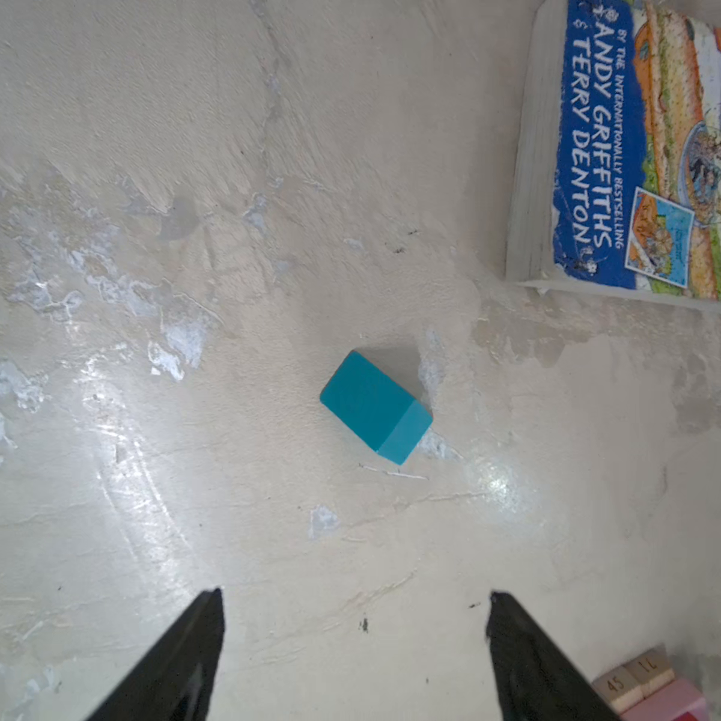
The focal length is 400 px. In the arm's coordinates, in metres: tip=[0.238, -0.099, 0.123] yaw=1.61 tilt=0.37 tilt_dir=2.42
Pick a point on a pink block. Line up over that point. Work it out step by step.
Pink block: pixel (677, 699)
Going straight down, the gripper lands at: (294, 411)
Gap right in the image ≈ 0.227 m
Gap up in the image ≈ -0.180 m
Image right, in the arm's axes = (cos(yaw), sin(yaw)) = (cos(1.61), sin(1.61)) = (-0.039, 0.999)
Image up, in the arm's axes = (-sin(yaw), cos(yaw)) = (-0.999, -0.039)
Move = gap right × image right + gap up × image up = 0.227 × (-0.039, 0.999) + (-0.180) × (-0.999, -0.039) = (0.171, 0.234) m
Target = tip + move = (0.238, -0.099) + (0.171, 0.234) = (0.409, 0.135) m
Length of the move = √(0.171² + 0.234²) = 0.290 m
Lined up before the move (within 0.02 m)? 0.290 ≥ 0.02, so no
